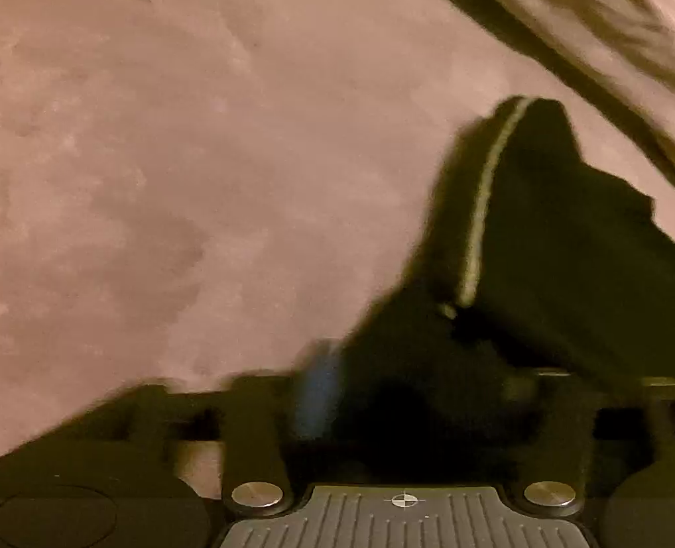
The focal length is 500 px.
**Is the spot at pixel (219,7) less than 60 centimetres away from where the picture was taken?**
Yes.

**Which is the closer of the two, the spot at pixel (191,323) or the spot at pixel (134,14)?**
The spot at pixel (191,323).

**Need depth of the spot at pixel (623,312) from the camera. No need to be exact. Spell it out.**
Thirty-three centimetres.

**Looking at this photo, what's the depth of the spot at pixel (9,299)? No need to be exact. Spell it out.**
Nineteen centimetres.

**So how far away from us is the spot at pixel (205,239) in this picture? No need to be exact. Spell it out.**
Twenty-four centimetres.

